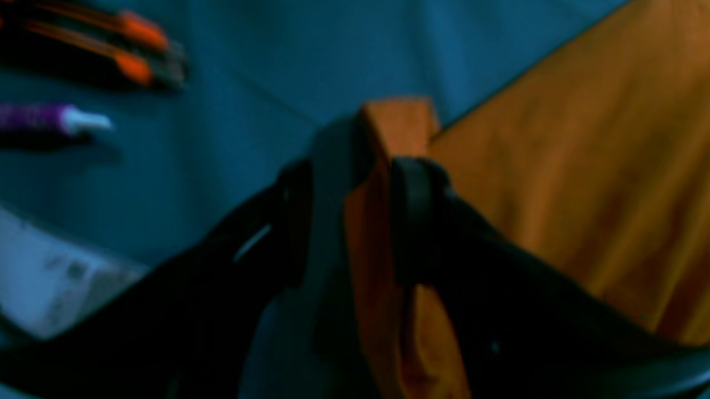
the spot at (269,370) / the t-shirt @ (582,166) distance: 8.4 inches
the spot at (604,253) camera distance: 6.8 inches
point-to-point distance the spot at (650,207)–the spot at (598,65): 3.6 inches
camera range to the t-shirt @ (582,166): 7.1 inches
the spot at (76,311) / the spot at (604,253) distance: 10.8 inches
